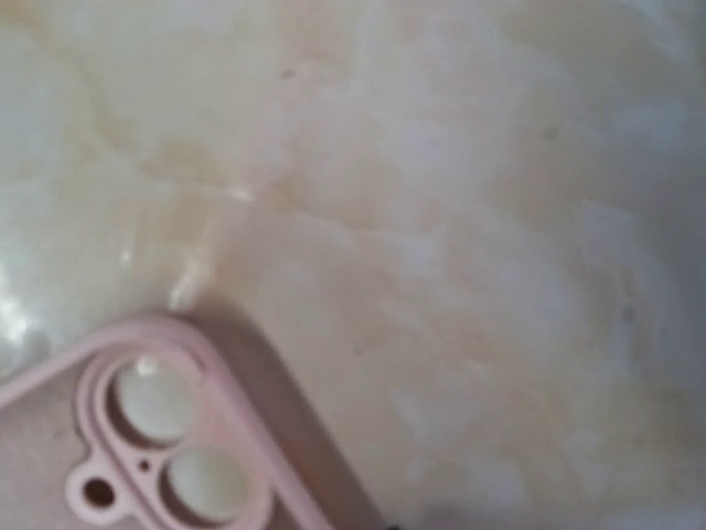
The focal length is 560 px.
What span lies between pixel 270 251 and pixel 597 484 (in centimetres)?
7.8

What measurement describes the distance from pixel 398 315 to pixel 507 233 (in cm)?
2.4

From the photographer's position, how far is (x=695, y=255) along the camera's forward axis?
0.101 meters

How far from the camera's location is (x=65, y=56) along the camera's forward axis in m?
0.090

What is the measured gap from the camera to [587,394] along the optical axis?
0.101 metres

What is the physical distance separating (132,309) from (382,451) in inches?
2.00

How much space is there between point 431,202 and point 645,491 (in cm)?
7.4

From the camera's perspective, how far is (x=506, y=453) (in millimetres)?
100

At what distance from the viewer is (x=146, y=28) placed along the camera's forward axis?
91mm

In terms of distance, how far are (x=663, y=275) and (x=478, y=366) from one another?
41 mm

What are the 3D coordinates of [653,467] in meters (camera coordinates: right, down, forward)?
(0.063, 0.041, 0.103)

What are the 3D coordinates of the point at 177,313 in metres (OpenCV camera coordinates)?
(-0.029, 0.008, 0.095)

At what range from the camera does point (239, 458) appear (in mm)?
97

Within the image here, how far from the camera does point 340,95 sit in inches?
3.70

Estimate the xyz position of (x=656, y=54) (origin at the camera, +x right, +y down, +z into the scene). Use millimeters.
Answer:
(60, -41, 98)

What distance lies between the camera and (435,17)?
0.309 feet

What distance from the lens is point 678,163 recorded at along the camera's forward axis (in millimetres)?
99
